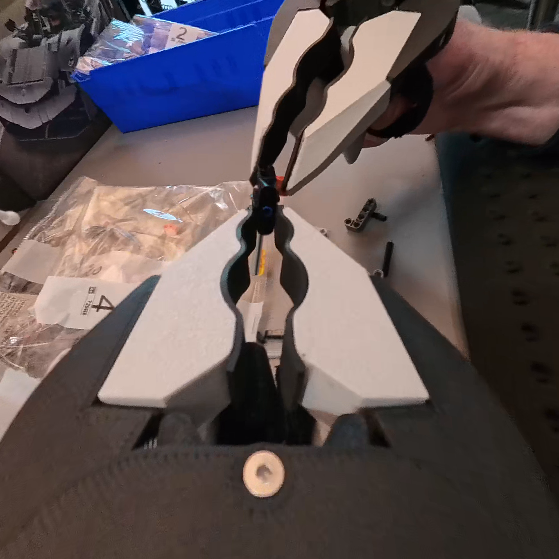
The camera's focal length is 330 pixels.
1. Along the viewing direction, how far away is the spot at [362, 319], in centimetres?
8.2 cm
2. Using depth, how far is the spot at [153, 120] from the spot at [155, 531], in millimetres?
552 mm
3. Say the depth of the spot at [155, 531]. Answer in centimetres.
4.7 cm
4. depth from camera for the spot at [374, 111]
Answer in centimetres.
14.3 cm
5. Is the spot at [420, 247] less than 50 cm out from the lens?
Yes
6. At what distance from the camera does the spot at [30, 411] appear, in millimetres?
62 mm
